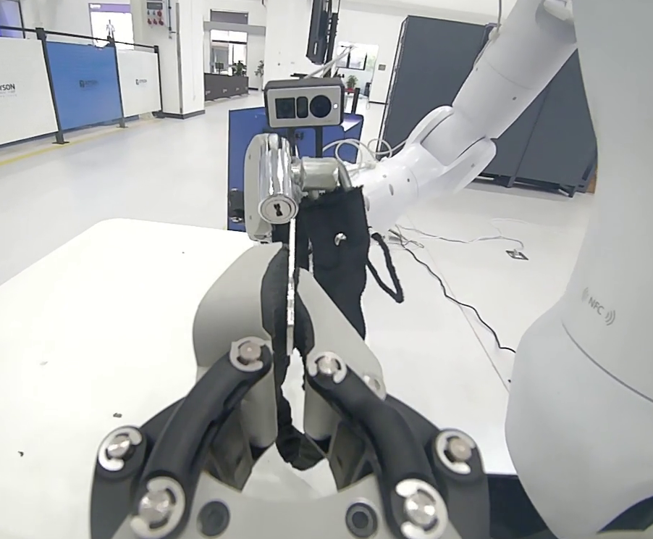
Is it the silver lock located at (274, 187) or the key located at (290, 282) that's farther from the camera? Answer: The silver lock.
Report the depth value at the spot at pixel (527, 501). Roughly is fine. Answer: Roughly 630 millimetres.
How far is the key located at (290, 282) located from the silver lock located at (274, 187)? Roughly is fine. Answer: Roughly 51 millimetres.
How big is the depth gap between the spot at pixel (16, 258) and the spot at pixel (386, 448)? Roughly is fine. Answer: Roughly 1507 millimetres.
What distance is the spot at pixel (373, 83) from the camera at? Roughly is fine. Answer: Roughly 5941 millimetres.
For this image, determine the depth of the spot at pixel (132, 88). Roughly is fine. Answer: Roughly 4586 millimetres.
